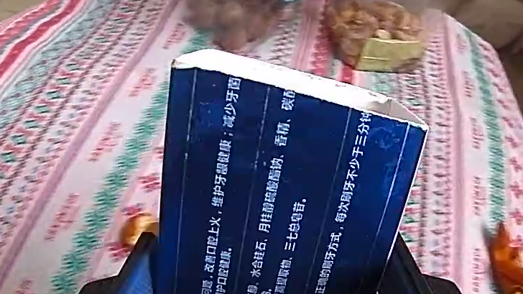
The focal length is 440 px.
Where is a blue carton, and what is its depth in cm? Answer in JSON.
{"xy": [288, 172], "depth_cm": 9.5}
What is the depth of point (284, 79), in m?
0.096
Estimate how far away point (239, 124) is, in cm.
9.3
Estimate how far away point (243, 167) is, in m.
0.095
